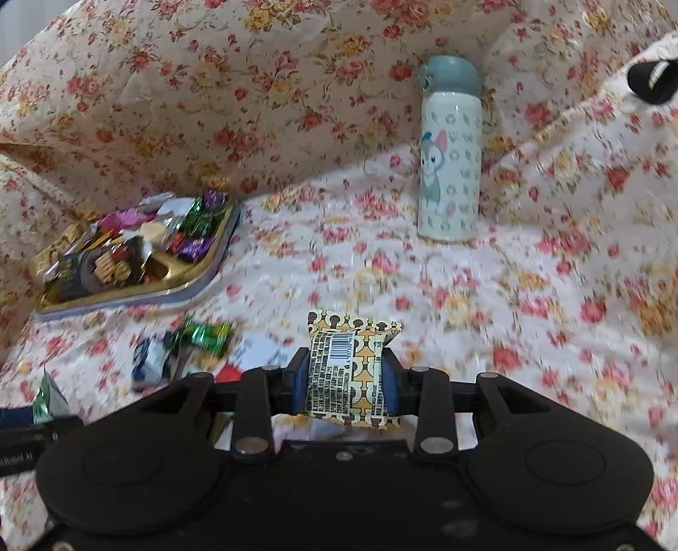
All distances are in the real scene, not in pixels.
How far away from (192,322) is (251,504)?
0.23 metres

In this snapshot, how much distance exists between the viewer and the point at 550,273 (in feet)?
0.84

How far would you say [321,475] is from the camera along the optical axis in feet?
0.16

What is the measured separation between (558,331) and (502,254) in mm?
100

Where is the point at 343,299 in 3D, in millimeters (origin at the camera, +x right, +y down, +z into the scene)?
(-2, 17, 266)

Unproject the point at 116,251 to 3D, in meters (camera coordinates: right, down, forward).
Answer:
(-0.241, -0.028, 0.268)

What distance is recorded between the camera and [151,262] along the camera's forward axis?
0.28 m

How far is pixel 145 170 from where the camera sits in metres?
0.37

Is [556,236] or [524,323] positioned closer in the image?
[524,323]

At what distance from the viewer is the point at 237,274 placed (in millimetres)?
296

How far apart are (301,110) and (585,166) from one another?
304 mm

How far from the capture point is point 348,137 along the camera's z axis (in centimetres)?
36.4

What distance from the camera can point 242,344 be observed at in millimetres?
233

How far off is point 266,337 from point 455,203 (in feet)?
0.70

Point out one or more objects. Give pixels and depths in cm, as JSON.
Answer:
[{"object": "bottle", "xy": [449, 161], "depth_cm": 27.9}, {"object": "yellow patterned packet", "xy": [350, 373], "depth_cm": 13.1}, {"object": "green foil sweet", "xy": [206, 335], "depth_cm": 23.5}]

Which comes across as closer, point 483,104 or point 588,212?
point 588,212

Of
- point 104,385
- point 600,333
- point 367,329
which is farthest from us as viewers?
point 104,385

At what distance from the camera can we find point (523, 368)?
0.635 feet
